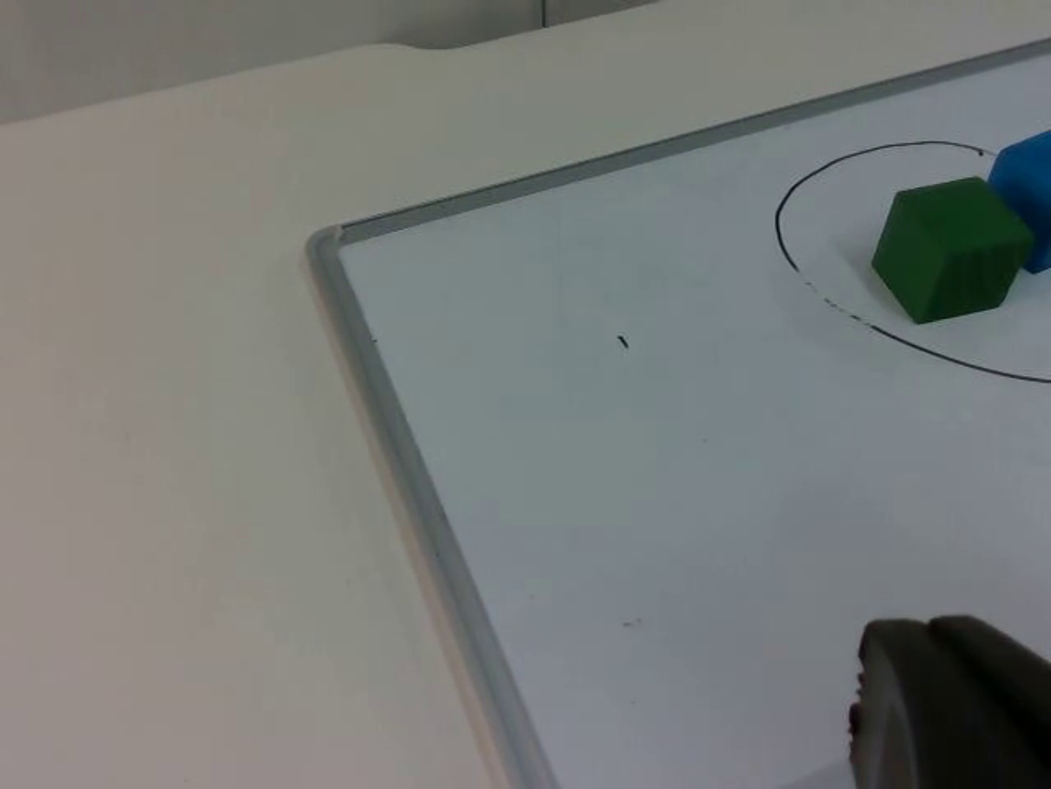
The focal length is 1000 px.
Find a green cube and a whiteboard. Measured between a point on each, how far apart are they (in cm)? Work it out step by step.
Green cube: at (954, 247), depth: about 49.3 cm
Whiteboard: at (687, 456), depth: about 47.5 cm
Offset in the image plane: about 16.6 cm
Depth offset = 49.3 - 47.5 = 1.8 cm
Straight-line distance = sqrt(offset in the image plane^2 + depth offset^2) = sqrt(16.6^2 + 1.8^2) = 16.7 cm
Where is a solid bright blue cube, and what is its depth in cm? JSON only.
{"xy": [1020, 176], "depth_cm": 53.1}
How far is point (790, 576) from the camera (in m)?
0.43
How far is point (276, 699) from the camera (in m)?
0.40
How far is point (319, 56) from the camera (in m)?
0.73
